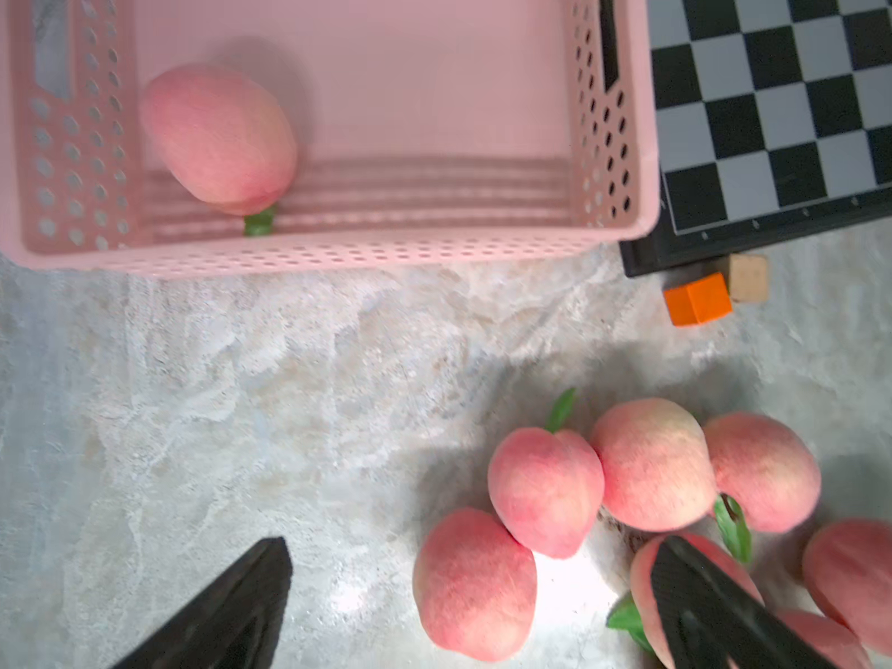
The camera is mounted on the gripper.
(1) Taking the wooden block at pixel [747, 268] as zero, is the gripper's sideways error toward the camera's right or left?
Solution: left
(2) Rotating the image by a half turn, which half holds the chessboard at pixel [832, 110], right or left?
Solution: left
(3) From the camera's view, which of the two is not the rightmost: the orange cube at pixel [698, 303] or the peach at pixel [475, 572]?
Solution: the peach
